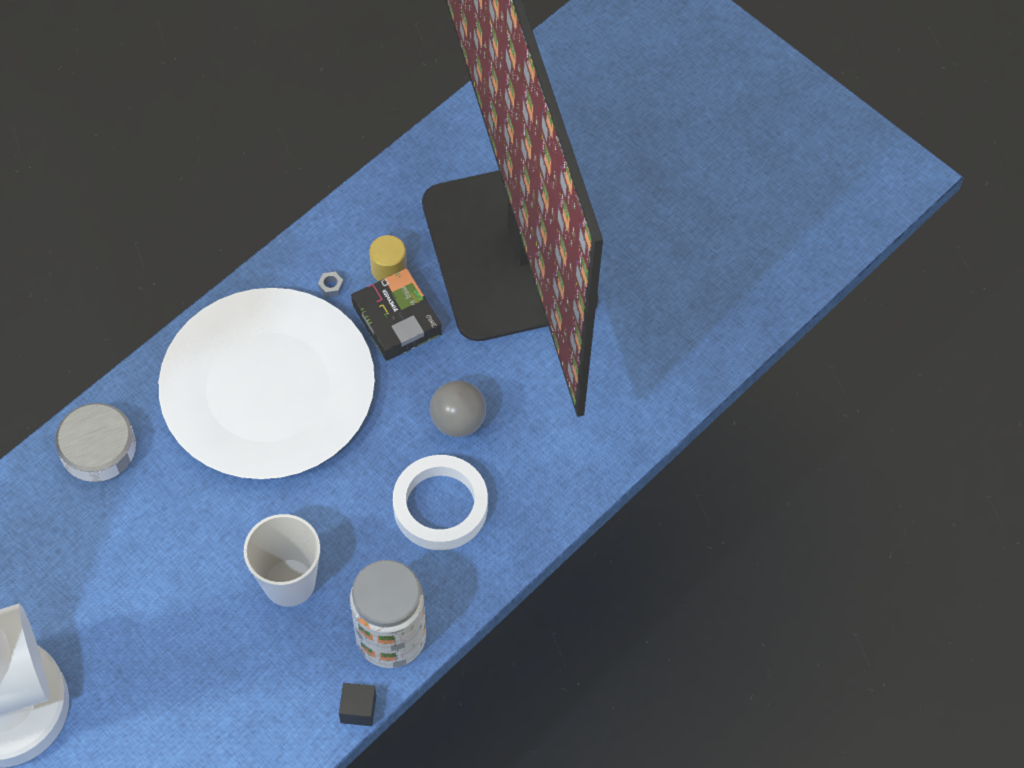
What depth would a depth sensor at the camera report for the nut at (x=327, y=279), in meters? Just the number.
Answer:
2.31
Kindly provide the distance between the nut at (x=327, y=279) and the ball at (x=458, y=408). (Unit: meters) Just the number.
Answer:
0.26
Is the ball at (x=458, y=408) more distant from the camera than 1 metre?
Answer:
Yes
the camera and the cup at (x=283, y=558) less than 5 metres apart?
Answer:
Yes
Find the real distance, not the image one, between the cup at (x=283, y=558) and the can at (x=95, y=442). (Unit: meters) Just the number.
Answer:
0.25
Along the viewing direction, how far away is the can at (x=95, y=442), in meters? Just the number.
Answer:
2.18
